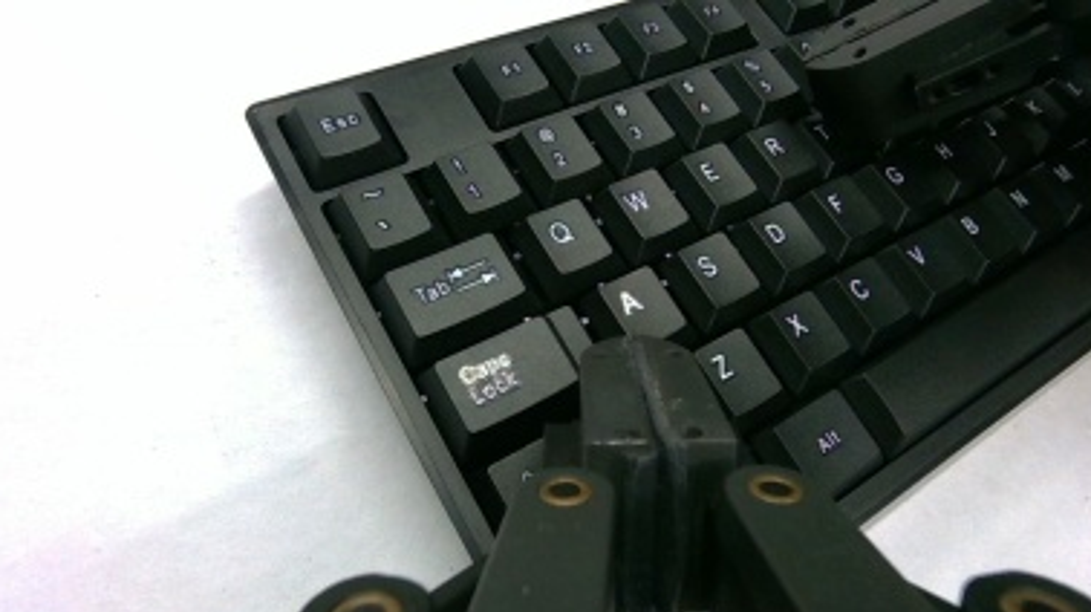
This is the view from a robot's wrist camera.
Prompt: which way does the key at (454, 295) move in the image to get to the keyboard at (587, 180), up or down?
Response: Up.

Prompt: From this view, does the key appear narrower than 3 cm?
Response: Yes.

